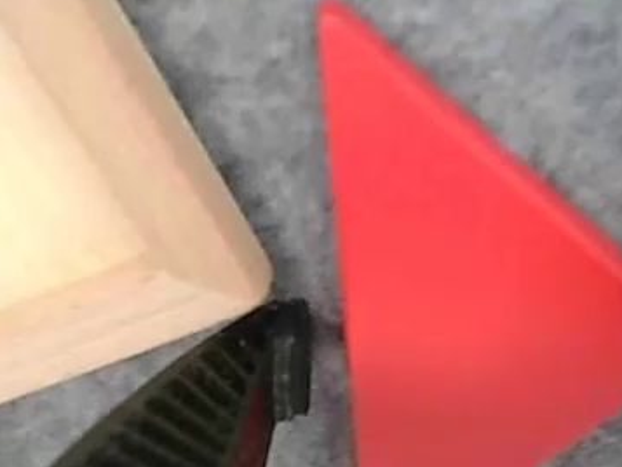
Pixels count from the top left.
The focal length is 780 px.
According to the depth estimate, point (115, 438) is 4 inches from the camera.
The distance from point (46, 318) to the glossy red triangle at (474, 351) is 2 inches.
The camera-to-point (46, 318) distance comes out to 4 inches.
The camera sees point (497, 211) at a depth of 4 inches.
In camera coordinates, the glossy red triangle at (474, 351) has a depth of 4 inches.
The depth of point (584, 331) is 4 inches.
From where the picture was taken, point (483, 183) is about 4 inches away.
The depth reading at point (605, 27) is 4 inches.
